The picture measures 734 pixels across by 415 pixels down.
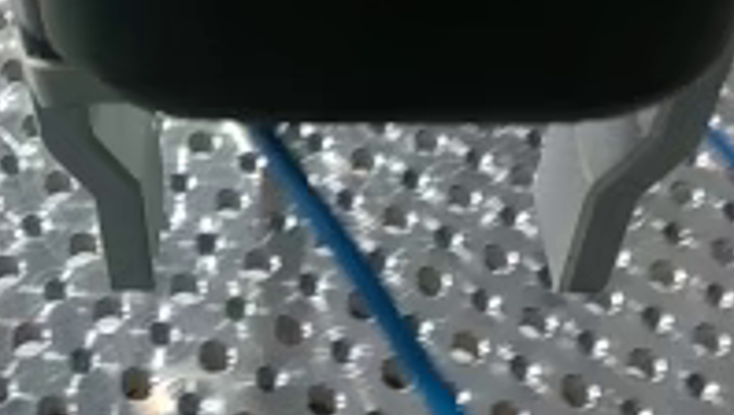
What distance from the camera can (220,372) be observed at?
269 mm

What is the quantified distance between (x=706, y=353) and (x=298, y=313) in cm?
10.4

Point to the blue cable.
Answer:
(417, 364)

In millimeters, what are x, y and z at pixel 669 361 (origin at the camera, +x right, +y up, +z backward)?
(76, -39, -292)

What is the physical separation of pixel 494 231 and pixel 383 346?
0.047 metres

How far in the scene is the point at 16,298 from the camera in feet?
0.884

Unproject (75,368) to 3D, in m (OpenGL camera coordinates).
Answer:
(-0.070, -0.039, -0.265)

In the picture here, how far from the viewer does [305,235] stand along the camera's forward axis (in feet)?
0.961

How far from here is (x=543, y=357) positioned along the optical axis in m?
0.286

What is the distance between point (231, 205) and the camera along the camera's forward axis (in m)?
0.299

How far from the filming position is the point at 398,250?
29.5 centimetres

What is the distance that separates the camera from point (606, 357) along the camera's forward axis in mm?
290

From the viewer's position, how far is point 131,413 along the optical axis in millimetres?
259

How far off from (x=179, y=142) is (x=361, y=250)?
58 mm

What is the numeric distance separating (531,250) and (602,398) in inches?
1.70
